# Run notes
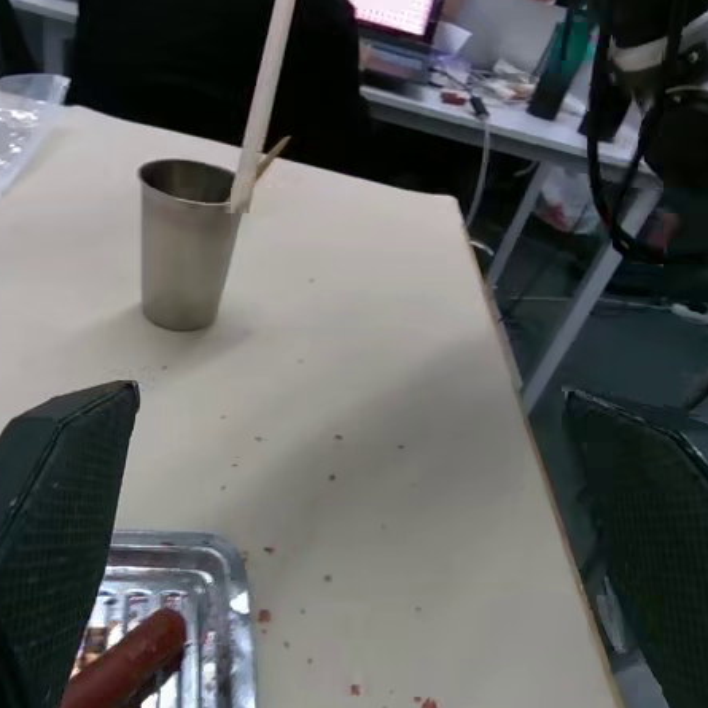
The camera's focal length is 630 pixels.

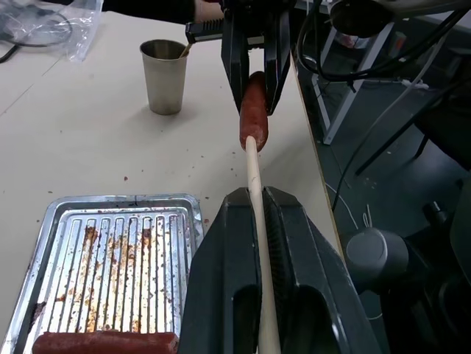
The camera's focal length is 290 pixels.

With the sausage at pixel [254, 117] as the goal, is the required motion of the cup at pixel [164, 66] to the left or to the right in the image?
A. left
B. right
B
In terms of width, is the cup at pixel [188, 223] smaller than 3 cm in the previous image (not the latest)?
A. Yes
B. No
B
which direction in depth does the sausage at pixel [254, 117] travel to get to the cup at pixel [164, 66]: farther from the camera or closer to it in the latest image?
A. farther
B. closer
A
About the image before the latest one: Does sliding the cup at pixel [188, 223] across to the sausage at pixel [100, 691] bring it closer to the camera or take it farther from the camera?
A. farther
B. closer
B
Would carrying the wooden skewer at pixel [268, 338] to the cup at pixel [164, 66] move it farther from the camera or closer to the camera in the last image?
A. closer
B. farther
B
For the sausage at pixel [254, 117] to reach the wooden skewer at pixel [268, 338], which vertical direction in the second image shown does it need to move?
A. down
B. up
A
